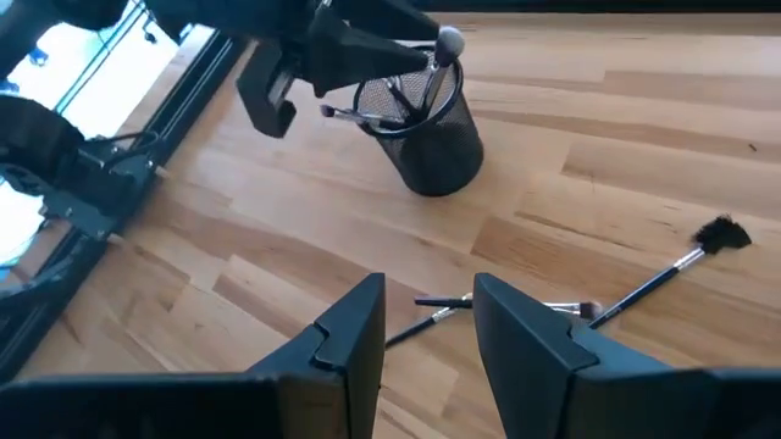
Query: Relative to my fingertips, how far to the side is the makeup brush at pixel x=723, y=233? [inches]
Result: right by 8.1
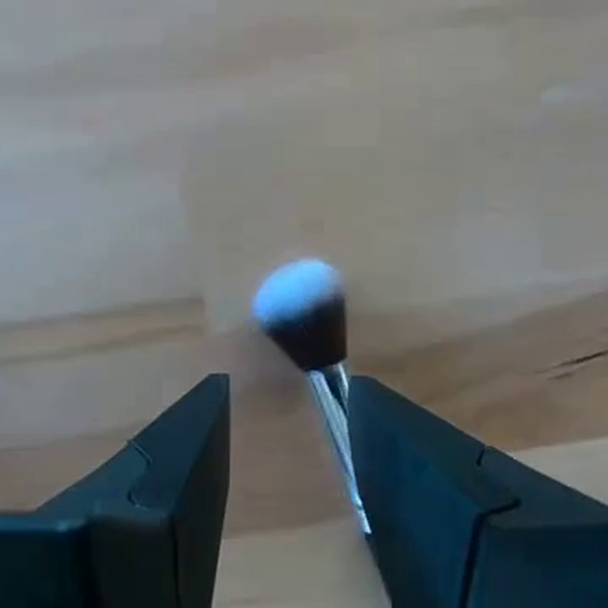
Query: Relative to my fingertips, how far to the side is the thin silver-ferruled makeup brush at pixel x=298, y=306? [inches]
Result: right by 0.1
